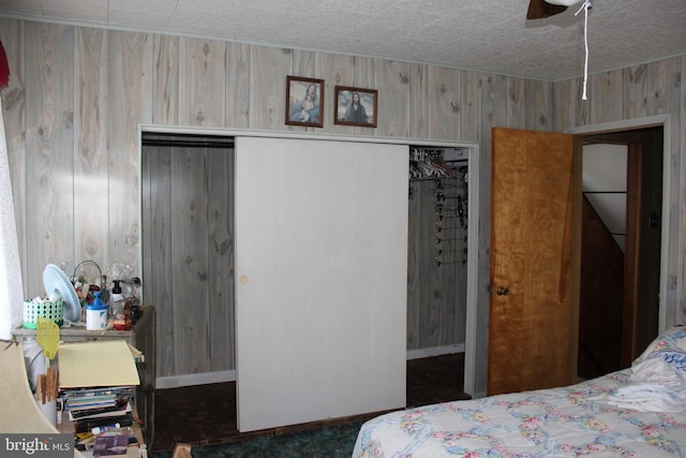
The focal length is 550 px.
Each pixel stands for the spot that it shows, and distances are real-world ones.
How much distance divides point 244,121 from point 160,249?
62.3 inches

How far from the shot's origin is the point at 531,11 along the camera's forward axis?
1.96 metres

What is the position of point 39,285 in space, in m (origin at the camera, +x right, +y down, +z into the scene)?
(-1.70, 0.32, 3.10)

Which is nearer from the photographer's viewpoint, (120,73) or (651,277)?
(120,73)

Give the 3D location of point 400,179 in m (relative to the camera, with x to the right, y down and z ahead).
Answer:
(0.41, -0.36, 4.00)

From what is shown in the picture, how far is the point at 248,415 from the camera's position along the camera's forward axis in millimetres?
3602

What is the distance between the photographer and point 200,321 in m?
4.66

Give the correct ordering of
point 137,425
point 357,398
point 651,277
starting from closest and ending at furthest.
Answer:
1. point 137,425
2. point 357,398
3. point 651,277

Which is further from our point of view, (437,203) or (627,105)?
(437,203)

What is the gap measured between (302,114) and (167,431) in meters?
2.28

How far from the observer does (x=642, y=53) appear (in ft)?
12.0

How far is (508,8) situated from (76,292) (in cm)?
269

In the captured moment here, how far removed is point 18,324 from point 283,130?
1.87 m

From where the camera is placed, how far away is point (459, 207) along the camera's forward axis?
554 cm

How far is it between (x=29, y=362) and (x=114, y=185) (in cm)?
204

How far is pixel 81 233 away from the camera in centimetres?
320

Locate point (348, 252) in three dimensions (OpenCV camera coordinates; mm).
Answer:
(41, 165, 3867)

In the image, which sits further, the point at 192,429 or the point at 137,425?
the point at 192,429

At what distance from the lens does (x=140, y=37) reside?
3258 millimetres

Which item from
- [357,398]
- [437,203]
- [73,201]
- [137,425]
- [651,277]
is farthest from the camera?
[437,203]

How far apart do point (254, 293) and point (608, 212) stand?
11.3 feet

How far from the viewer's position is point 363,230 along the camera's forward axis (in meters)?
3.91

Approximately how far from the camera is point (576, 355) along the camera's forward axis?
4.47 meters
